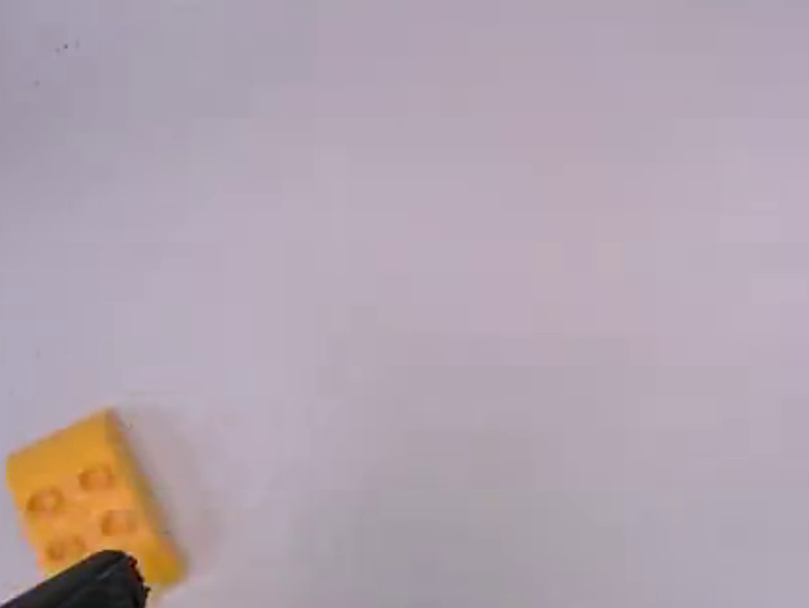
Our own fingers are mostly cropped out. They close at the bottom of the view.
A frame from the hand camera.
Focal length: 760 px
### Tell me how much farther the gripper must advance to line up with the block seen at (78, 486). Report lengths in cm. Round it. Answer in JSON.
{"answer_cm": 12}

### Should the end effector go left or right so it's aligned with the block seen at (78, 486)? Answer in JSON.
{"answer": "left"}

